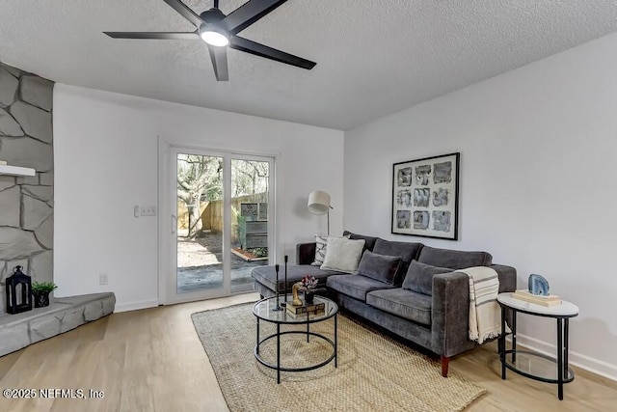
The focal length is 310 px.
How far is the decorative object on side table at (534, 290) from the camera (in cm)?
220.1
